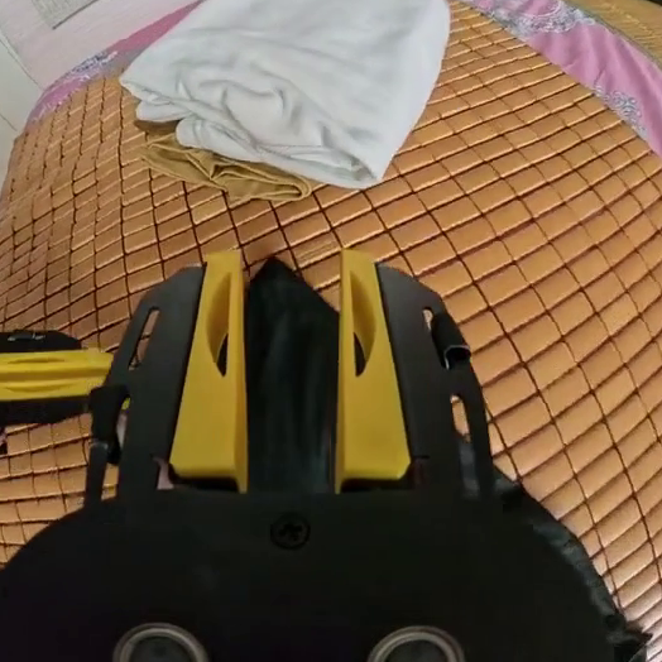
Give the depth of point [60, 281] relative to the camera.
Approximately 29.9 cm
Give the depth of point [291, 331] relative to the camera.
Approximately 25.0 cm
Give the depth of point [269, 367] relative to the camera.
Approximately 24.7 cm
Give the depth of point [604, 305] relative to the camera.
Approximately 22.5 cm
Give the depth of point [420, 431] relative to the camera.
Approximately 7.1 cm
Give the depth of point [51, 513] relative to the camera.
Approximately 23.6 cm
